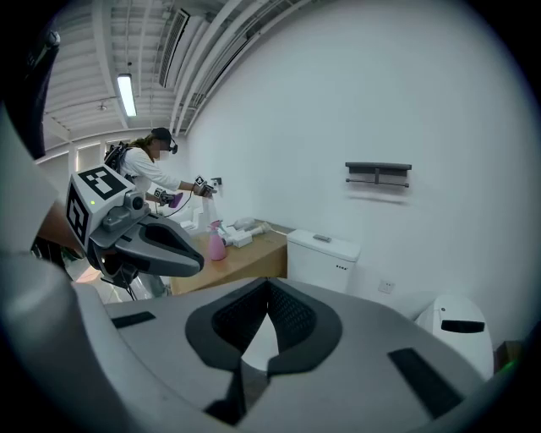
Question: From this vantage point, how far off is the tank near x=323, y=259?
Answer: 0.533 m.

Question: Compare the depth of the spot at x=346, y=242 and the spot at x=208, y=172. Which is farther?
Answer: The spot at x=208, y=172.

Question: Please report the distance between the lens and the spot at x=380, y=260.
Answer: 0.546 m.

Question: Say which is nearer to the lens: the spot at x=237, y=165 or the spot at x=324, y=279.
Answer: The spot at x=324, y=279.

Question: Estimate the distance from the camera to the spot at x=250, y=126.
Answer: 1.066 m.

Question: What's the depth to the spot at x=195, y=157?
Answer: 2.469 m.

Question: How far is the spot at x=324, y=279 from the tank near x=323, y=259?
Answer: 0.113 m.

